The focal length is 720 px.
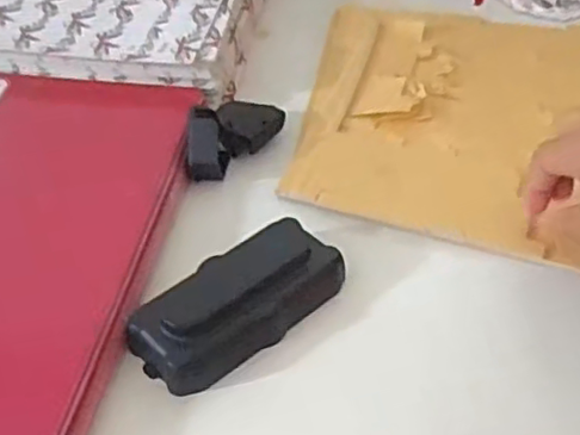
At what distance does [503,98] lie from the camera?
47.1 centimetres

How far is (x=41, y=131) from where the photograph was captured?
44.9 centimetres

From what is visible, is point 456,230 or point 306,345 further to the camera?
point 456,230

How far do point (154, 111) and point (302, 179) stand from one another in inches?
4.44

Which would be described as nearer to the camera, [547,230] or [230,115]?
[547,230]

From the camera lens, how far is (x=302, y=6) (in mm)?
566

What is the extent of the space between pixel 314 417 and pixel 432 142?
0.643 ft

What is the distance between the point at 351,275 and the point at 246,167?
107 millimetres

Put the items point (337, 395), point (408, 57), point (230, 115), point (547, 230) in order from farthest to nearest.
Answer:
point (408, 57) > point (230, 115) > point (547, 230) > point (337, 395)

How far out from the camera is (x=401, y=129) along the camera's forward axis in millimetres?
443

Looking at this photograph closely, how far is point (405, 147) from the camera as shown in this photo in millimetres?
433

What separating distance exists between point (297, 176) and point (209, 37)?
115 mm

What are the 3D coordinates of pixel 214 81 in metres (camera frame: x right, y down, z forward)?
(-0.048, -0.083, 0.464)

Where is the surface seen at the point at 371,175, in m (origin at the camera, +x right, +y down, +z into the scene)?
(0.046, -0.022, 0.415)

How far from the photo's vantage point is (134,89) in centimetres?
46.8

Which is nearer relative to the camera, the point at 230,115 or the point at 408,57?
the point at 230,115

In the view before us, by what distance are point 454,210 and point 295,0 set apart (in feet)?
0.833

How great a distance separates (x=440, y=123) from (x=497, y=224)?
0.291 ft

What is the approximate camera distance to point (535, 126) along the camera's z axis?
446 millimetres

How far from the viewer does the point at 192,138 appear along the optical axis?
1.351 feet

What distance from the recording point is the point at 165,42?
466 millimetres

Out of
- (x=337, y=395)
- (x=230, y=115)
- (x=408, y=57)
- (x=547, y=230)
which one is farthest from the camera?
(x=408, y=57)

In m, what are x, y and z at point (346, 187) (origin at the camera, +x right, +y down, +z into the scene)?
(0.032, -0.015, 0.408)
